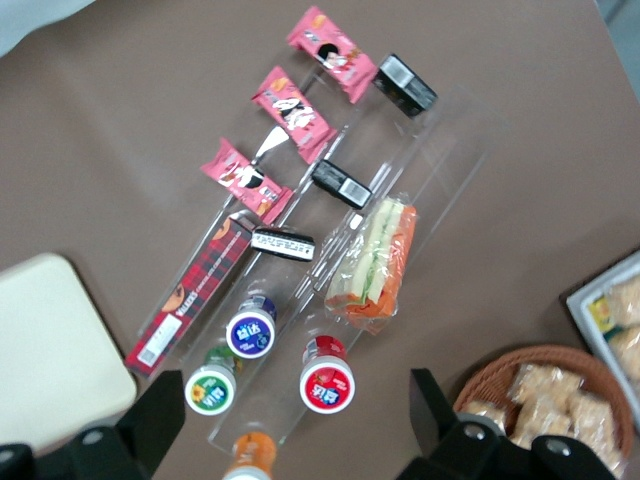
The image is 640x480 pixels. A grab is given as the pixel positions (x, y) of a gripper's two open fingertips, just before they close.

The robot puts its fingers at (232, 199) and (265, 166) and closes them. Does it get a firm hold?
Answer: Yes

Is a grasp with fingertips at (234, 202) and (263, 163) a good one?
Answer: Yes

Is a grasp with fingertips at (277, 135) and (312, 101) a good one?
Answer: Yes

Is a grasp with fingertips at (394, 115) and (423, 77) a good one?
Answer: Yes

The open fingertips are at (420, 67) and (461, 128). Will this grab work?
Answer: No

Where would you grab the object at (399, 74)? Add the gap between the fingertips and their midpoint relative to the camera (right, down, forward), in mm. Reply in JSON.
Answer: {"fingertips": [[384, 113], [421, 67]], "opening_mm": 72, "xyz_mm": [95, -183, 467]}

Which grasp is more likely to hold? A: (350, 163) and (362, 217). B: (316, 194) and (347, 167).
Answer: B

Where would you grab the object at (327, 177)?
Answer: [[327, 203], [351, 168]]

